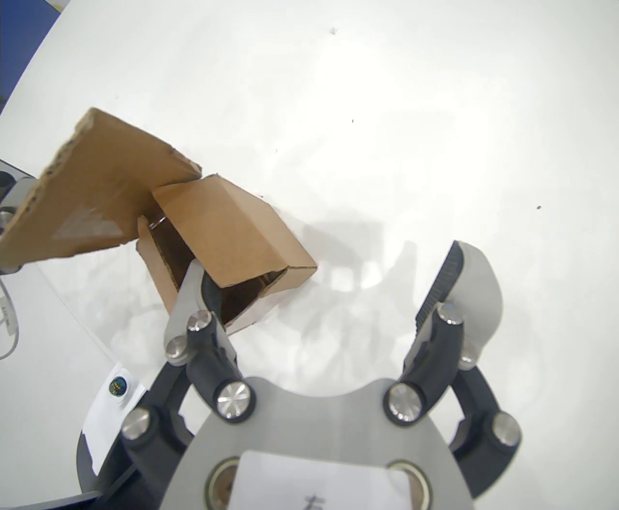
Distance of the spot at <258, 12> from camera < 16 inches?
yes
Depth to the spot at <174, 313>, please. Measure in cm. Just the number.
8.7
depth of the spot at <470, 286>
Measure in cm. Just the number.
7.7
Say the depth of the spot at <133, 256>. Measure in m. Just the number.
0.245
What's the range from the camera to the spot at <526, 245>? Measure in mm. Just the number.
178
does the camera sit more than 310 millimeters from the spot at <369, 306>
no
